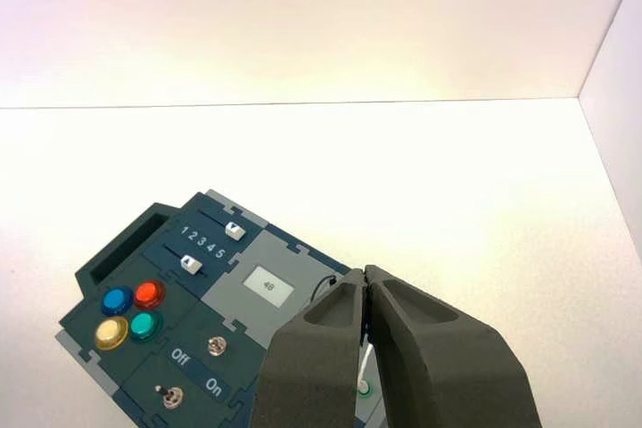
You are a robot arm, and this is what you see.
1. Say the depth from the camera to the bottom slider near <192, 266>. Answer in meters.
Roughly 0.392m.
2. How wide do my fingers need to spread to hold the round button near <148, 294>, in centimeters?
Roughly 3.0cm.
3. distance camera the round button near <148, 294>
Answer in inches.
Roughly 15.0in.
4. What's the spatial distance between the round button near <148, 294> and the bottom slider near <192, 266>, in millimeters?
Roughly 50mm.
